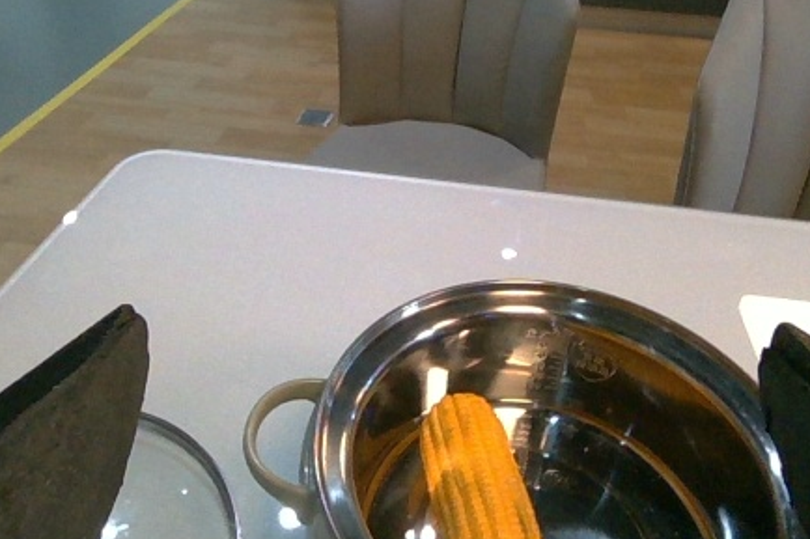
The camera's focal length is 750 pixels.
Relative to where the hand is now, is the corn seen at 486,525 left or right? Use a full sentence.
For alignment with the corn seen at 486,525, the direction of travel is right.
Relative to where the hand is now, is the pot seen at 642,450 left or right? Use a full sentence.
For alignment with the pot seen at 642,450, the direction of travel is right.
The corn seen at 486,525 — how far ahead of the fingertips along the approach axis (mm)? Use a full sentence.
The approach depth from the fingertips to the corn seen at 486,525 is about 139mm.
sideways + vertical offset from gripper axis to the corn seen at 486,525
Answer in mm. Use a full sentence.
In the gripper frame, pointing the fingers straight at the corn seen at 486,525 calls for a shift of 39mm to the right and 237mm down.
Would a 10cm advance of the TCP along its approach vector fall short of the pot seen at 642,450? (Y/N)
Y
